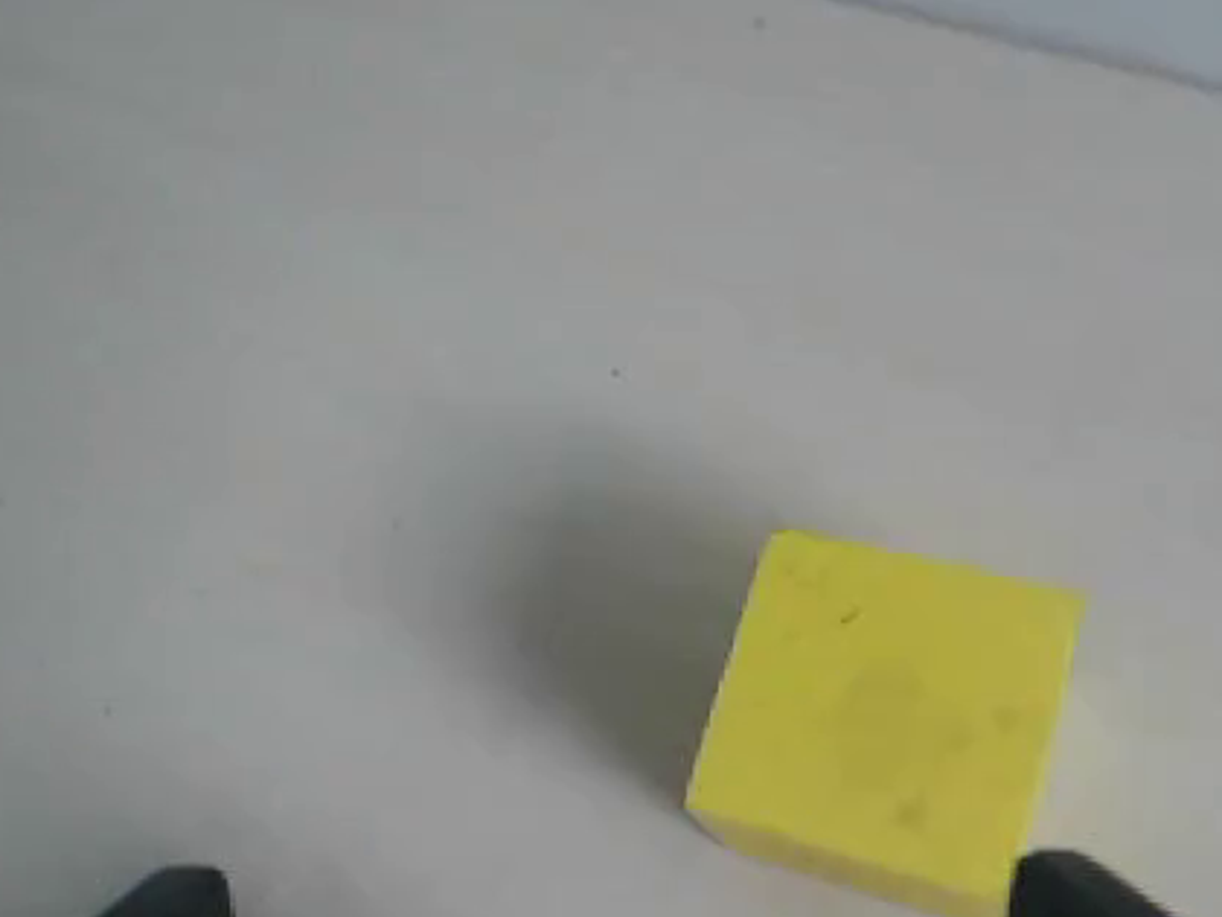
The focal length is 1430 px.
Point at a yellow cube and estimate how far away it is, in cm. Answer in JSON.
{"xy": [888, 694], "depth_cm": 26.9}
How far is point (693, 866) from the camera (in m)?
0.33
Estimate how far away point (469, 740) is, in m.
0.35
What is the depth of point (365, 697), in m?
0.37
